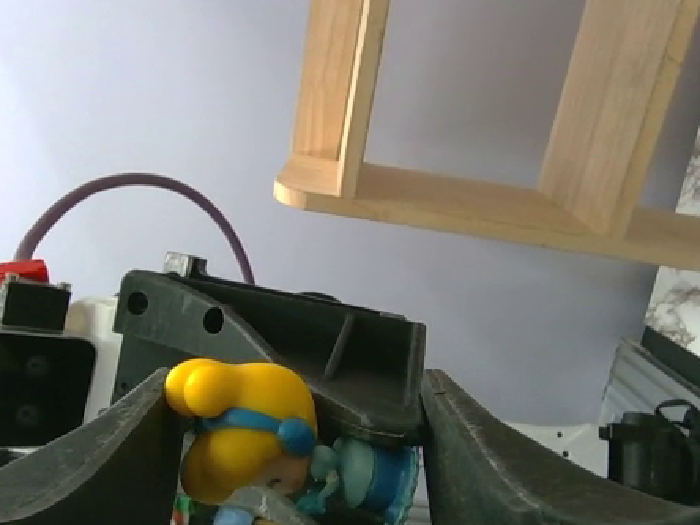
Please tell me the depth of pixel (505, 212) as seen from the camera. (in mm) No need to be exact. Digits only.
530

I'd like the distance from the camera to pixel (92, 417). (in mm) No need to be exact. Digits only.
225

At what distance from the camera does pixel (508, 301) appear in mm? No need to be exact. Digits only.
852

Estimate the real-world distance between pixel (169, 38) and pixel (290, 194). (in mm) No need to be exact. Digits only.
408

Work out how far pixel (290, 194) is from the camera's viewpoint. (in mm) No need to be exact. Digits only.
484

